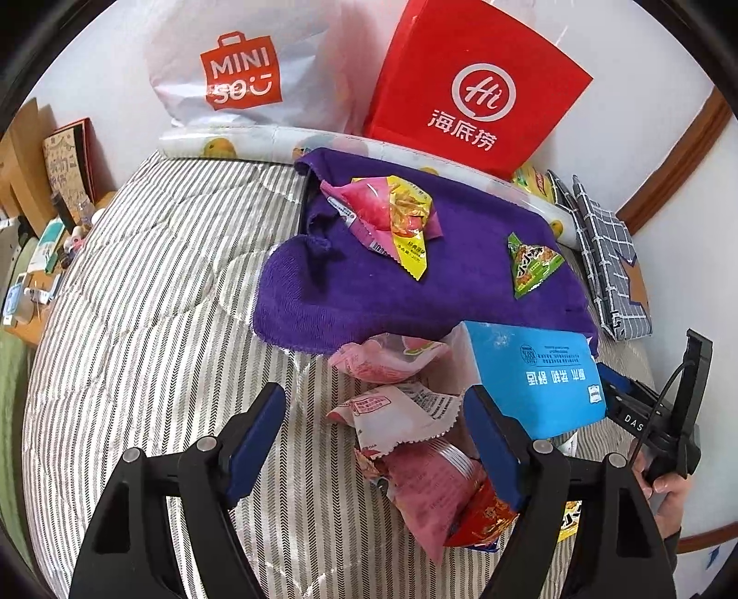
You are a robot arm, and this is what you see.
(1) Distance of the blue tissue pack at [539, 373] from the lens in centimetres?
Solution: 16.8
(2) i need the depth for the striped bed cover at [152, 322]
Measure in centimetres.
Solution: 16.3
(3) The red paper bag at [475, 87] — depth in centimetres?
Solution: 24.8
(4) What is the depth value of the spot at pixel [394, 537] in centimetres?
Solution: 14.1
